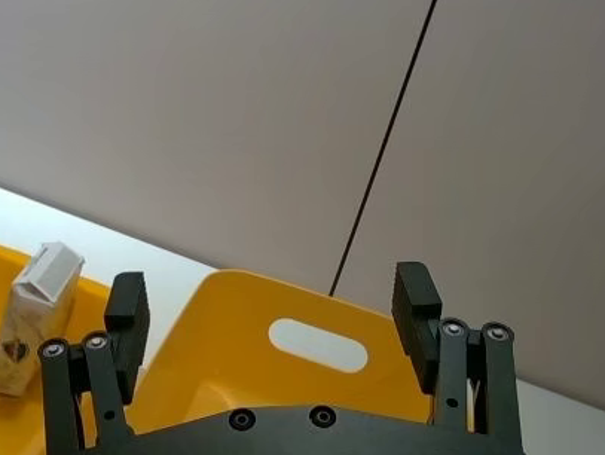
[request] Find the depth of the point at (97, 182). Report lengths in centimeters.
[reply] Around 66.8 cm.
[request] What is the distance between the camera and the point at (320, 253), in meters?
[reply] About 0.655 m from the camera.
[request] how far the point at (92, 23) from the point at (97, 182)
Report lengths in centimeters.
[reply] Looks like 18.4 cm.
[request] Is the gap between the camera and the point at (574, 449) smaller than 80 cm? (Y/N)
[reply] Y.
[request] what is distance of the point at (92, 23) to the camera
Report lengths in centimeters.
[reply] About 58.2 cm from the camera.
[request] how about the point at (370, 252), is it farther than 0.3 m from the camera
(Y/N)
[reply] Y.
